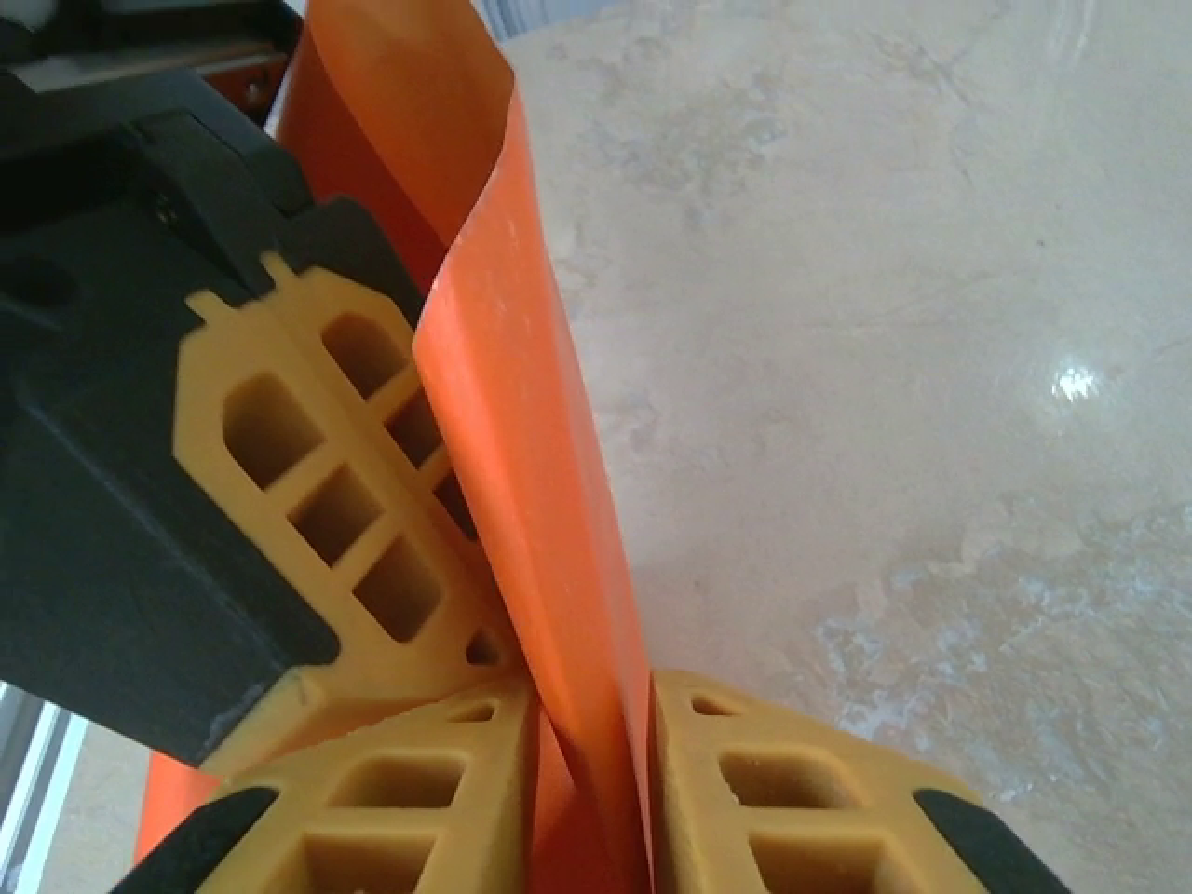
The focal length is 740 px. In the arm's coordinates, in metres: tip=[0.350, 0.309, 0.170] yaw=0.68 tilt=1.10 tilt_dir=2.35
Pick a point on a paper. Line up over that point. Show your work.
Paper: pixel (531, 468)
Going straight down, the gripper lands at: (597, 707)
Error right in the image ≈ 0.000 m
Error up in the image ≈ 0.016 m
Image right, in the arm's axes = (cos(yaw), sin(yaw)) = (cos(0.68), sin(0.68)) = (0.778, 0.629)
Image up, in the arm's axes = (-sin(yaw), cos(yaw)) = (-0.629, 0.778)
Move = error right × image right + error up × image up = 0.000 × (0.778, 0.629) + 0.016 × (-0.629, 0.778) = (-0.010, 0.012) m
Goal = tip + move = (0.350, 0.309) + (-0.010, 0.012) = (0.340, 0.321) m
Length of the move = √((-0.010)² + 0.012²) = 0.016 m
Lined up before the move (within 0.02 m)? 0.016 < 0.02, so yes
